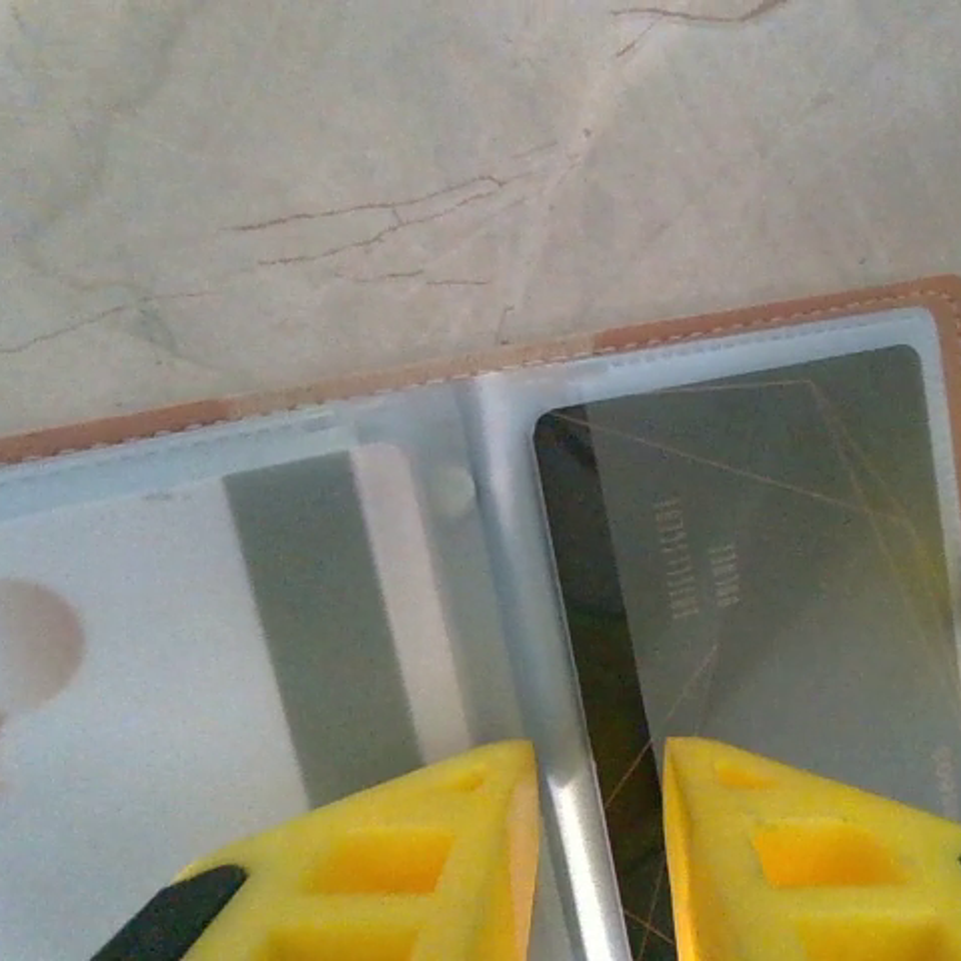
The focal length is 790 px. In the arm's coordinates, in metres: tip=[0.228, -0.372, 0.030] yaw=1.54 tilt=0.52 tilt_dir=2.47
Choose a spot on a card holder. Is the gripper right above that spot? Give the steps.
Card holder: at (303, 595)
Where the gripper would land: (597, 780)
Offset right in the picture ≈ -0.032 m
Offset up in the picture ≈ 0.024 m
Picture right, in the arm's axes = (cos(yaw), sin(yaw)) = (cos(1.54), sin(1.54)) = (0.031, 1.000)
Picture up, in the arm's axes = (-sin(yaw), cos(yaw)) = (-1.000, 0.031)
Move = offset right * picture right + offset up * picture up = -0.032 * (0.031, 1.000) + 0.024 * (-1.000, 0.031) = (-0.025, -0.031) m
New position = tip + move = (0.228, -0.372) + (-0.025, -0.031) = (0.203, -0.403) m
Distance to move = sqrt((-0.025)^2 + (-0.031)^2) = 0.040 m
Lined up (within 0.02 m)? 0.040 >= 0.02, so no
